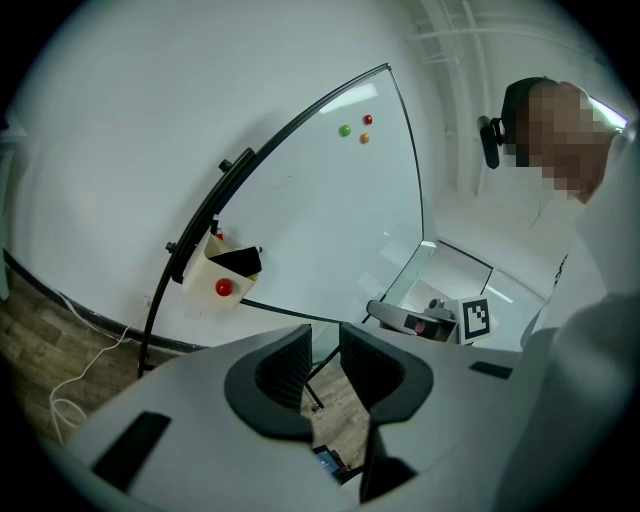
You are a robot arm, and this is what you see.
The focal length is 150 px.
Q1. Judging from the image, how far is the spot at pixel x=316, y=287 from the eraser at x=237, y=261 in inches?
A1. approximately 13.6 inches

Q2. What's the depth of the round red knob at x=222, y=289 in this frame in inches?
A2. approximately 8.8 inches

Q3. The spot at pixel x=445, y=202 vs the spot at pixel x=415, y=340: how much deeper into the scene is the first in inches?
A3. approximately 71.6 inches

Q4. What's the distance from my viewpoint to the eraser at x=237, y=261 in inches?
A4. approximately 10.0 inches

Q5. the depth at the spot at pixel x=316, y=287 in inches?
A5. approximately 21.7 inches

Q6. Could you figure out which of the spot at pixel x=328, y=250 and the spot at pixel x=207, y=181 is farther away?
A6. the spot at pixel x=328, y=250

